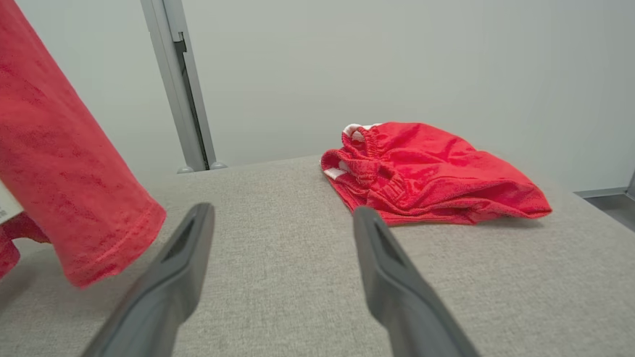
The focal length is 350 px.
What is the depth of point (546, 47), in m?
0.645
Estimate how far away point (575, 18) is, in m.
0.618
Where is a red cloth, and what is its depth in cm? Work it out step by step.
Pixel: (396, 182)
Opposite edges: (325, 174), (520, 172)
Span in pixels = √((520 - 325)² + (174 - 172)²) = 195 px
Physical span ≈ 17.1 cm
Distance = focal length · physical span / span in pixels = 350 · 17.1 / 195 = 30.7 cm
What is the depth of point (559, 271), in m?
0.240
